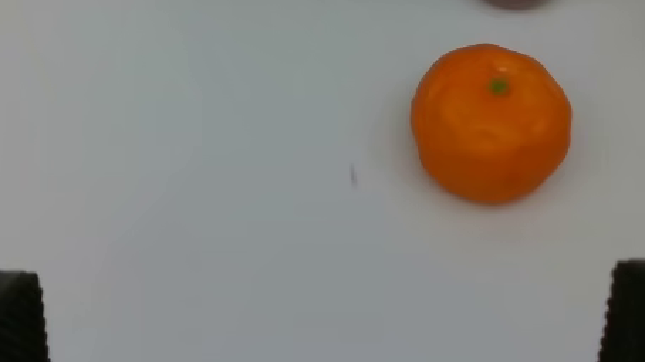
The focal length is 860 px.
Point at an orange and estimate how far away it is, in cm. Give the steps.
Location: (492, 125)
Edges: (431, 67), (544, 179)
Apparent size = sqrt((544 - 431)^2 + (179 - 67)^2) = 159 px
Physical size: about 7.4 cm
Depth = focal length * physical size / apparent size = 860 * 7.4 / 159 = 40.0 cm
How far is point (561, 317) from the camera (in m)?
0.392
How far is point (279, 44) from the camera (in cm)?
48.6
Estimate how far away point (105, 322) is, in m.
0.393
